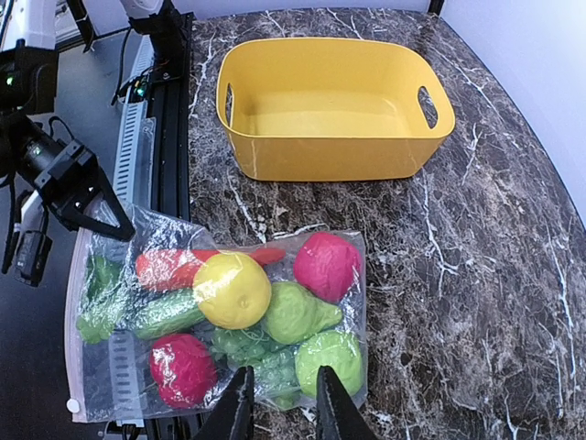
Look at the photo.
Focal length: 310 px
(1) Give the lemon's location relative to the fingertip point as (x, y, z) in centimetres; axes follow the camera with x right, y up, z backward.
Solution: -4.9, -0.6, -18.7
